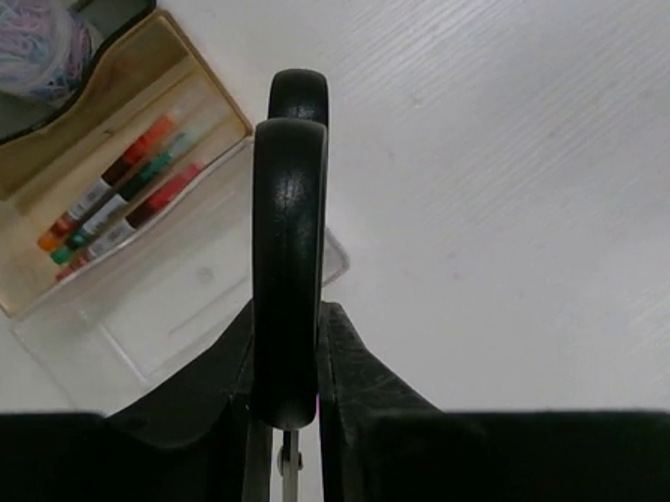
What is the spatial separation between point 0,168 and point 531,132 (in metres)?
0.303

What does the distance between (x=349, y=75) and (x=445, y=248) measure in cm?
11.6

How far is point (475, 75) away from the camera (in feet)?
1.116

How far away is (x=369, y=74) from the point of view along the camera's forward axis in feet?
1.129

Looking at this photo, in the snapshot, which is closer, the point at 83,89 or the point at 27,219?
the point at 83,89

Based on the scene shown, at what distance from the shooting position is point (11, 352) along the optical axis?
0.367 meters

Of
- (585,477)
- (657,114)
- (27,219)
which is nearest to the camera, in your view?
(585,477)

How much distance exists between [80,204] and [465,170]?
0.230m

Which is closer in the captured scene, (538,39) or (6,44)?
(6,44)

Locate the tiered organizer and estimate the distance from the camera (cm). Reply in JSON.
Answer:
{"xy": [161, 315], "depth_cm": 35.8}

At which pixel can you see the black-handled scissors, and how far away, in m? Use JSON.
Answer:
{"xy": [288, 210], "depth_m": 0.098}

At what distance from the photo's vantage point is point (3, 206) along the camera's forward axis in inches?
13.88

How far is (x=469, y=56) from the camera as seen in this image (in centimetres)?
34.0

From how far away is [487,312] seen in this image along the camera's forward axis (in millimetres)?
346

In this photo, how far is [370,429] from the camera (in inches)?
1.42

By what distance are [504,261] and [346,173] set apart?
10.6 centimetres

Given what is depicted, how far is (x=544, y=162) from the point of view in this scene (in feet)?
1.114

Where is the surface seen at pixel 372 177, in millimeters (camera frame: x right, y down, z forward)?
(22, -43, 347)

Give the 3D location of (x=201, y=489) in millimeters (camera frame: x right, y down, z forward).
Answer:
(-14, 25, 60)
